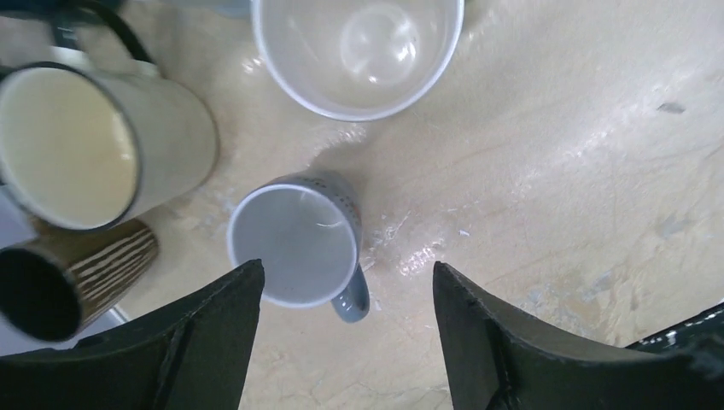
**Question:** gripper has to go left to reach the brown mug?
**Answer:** Yes.

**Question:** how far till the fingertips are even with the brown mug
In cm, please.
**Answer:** 3.4 cm.

